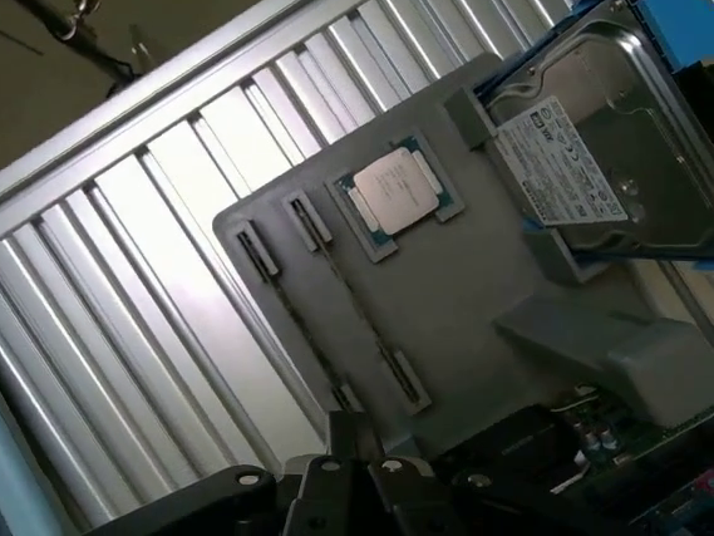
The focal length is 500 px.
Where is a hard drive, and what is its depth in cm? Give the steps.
Location: (601, 147)
Opposite edges: (543, 49), (664, 256)
Size in pixels = sqrt((664 - 543)^2 + (256 - 49)^2) = 240 px
Physical size ≈ 9.9 cm
Depth = focal length * physical size / size in pixels = 500 * 9.9 / 240 = 20.6 cm
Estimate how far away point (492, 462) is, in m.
0.252
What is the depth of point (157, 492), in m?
0.311
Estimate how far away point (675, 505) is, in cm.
28.5
